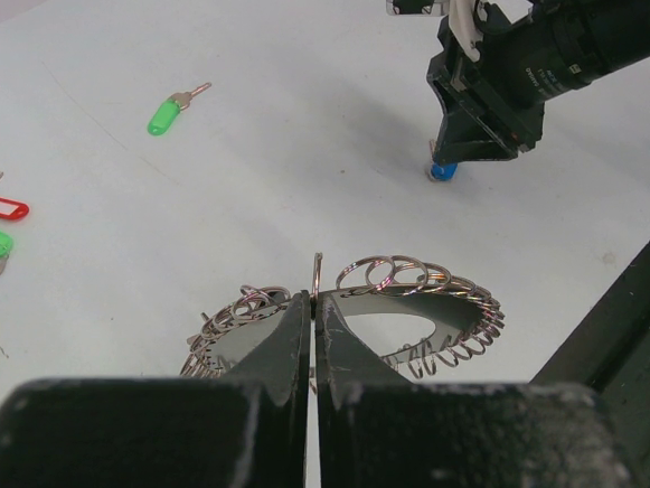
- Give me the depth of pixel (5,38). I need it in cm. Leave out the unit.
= 51.7
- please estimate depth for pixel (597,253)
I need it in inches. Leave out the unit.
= 15.7
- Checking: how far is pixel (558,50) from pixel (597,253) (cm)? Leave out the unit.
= 21.4
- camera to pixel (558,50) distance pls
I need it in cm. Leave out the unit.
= 26.4
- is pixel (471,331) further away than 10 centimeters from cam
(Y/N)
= Y
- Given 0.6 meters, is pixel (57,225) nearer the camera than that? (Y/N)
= Y
